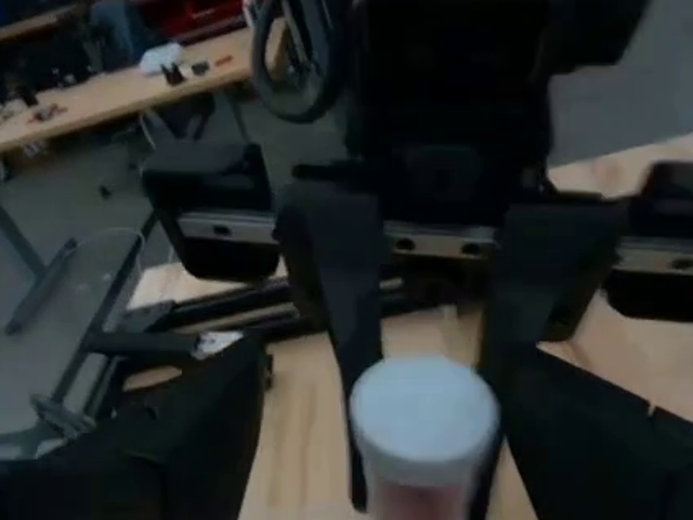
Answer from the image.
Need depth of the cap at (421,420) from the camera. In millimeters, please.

98 mm

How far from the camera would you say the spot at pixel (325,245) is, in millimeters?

142 mm

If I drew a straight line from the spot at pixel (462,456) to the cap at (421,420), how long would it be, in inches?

0.4 in

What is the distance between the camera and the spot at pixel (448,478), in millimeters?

100 mm

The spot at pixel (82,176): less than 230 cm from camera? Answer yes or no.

No

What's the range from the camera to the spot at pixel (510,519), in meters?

0.302 m

